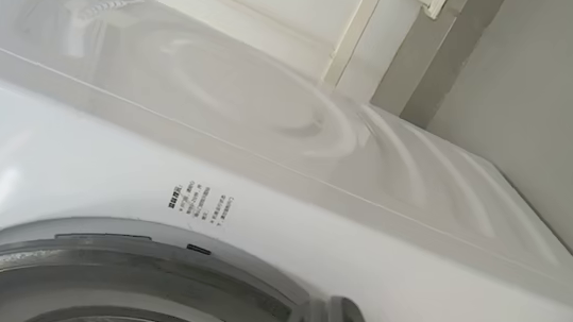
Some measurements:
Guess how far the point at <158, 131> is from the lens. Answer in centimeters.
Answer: 41.6cm
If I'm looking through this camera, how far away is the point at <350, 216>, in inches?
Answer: 17.1in
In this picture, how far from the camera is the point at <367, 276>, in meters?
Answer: 0.454m
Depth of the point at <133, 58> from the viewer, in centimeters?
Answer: 52.5cm
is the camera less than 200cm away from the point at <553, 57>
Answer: yes
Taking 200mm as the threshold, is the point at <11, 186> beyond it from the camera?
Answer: yes
